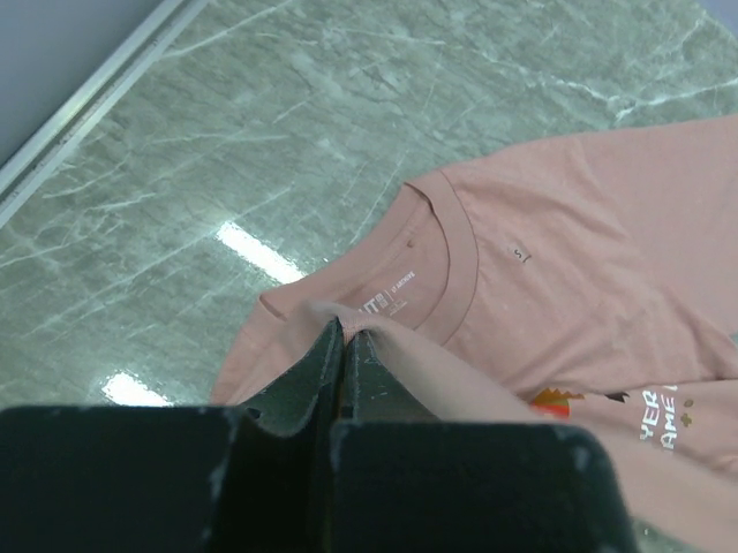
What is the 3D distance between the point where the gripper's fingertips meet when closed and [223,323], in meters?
0.184

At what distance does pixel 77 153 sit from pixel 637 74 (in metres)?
0.465

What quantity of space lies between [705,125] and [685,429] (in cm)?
27.5

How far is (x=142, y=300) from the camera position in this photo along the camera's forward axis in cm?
30.0

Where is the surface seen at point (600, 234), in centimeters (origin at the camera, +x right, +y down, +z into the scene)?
(19.5, -3.8, 37.5)

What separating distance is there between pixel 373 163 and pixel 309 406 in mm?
286

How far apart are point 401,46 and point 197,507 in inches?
15.37

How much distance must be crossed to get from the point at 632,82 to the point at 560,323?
0.235m

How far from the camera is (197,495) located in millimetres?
31

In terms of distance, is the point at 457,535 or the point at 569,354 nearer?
the point at 457,535

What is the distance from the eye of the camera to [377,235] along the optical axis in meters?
0.324

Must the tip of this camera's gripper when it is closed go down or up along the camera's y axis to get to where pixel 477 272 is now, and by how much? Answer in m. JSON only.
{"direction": "up", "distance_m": 0.023}

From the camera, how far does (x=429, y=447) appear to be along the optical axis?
32mm

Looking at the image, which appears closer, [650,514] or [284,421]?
[284,421]

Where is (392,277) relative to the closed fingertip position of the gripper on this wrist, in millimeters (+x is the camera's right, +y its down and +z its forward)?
(24, -19, 171)

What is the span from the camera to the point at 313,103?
340 mm

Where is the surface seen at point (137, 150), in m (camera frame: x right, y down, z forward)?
(-0.159, -0.090, 0.311)

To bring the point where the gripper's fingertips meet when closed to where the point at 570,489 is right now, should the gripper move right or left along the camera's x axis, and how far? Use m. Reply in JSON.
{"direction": "right", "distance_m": 0.020}

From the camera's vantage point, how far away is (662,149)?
40.0 cm

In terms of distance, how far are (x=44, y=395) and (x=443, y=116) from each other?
344 mm

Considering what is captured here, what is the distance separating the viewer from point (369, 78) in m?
0.352

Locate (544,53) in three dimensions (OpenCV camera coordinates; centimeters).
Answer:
(15.4, -19.6, 38.8)

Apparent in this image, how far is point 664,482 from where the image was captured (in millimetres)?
327

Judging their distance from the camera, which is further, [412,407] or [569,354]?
[569,354]

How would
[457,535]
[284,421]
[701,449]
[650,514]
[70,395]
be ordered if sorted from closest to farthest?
1. [457,535]
2. [284,421]
3. [70,395]
4. [650,514]
5. [701,449]

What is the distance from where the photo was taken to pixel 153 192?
31.0cm

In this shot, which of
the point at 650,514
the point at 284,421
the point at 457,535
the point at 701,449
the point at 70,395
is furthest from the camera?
the point at 701,449
